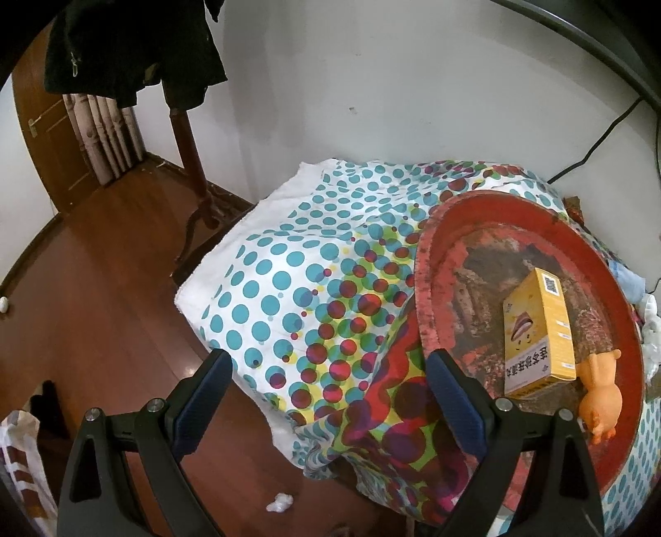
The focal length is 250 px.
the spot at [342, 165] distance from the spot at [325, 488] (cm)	87.1
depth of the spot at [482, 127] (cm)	34.3
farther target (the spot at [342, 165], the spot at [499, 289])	spot at [342, 165]
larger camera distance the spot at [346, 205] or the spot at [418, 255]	spot at [346, 205]
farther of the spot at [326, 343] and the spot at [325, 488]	spot at [325, 488]
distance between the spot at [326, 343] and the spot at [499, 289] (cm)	20.6
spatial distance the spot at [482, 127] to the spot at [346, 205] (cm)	31.4
